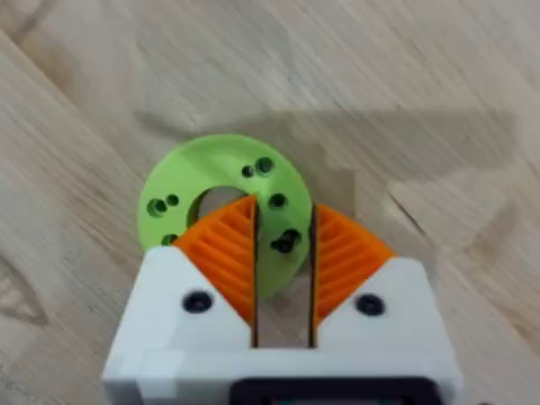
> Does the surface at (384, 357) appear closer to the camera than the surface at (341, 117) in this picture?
Yes
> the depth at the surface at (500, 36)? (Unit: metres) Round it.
0.22 m
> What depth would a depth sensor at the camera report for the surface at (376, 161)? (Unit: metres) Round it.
0.23 m
